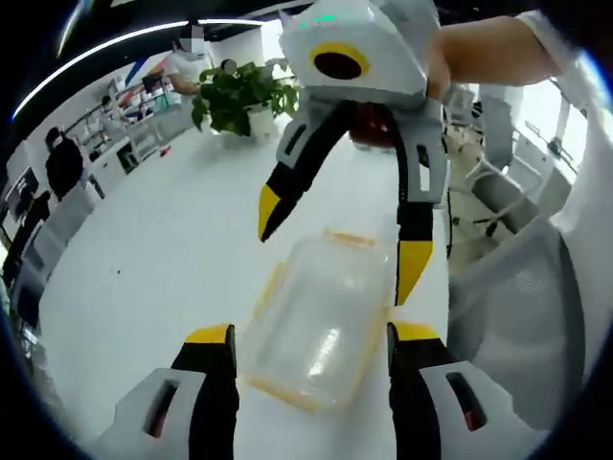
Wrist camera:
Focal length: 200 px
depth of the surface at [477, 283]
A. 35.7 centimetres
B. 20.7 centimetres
B.
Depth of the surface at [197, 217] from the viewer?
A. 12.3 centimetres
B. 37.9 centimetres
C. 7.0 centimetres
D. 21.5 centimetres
B.
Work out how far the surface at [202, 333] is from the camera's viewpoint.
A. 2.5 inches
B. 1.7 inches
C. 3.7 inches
C.
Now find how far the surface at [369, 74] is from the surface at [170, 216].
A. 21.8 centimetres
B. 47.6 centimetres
B.
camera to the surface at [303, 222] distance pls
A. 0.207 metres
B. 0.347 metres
B.
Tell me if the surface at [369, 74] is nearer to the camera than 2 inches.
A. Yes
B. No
B.
